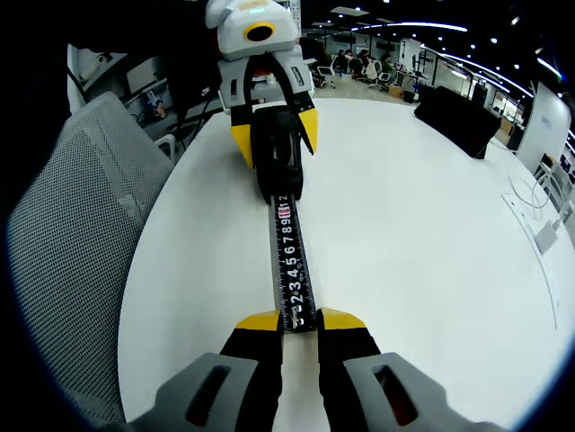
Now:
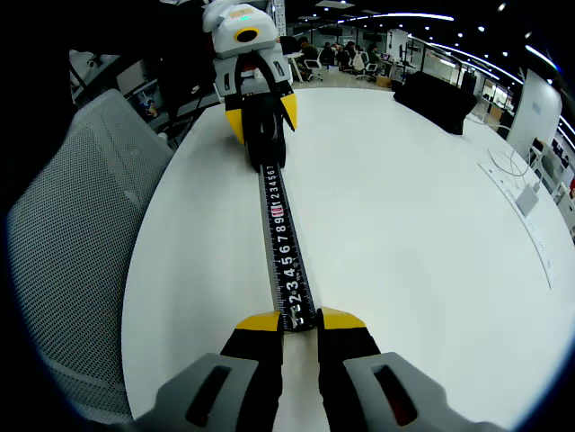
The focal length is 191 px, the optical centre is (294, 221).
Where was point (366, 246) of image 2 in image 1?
[391, 306]
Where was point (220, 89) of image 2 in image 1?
[226, 98]
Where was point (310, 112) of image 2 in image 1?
[328, 126]
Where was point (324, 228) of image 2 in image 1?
[346, 284]
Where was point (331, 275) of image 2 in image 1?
hidden
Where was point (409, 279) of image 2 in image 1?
[430, 342]
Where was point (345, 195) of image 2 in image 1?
[371, 241]
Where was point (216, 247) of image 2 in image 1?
[217, 298]
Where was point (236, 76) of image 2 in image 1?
[246, 83]
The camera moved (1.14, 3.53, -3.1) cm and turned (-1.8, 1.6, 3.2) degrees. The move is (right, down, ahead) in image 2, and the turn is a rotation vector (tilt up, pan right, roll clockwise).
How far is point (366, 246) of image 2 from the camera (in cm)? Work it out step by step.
Same point in image 1: (391, 306)
Lens distortion: too large to triangulate
Depth by eye ≈ 15.6 cm
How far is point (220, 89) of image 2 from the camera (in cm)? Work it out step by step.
Same point in image 1: (226, 98)
Lens distortion: too large to triangulate
Depth by eye ≈ 18.9 cm
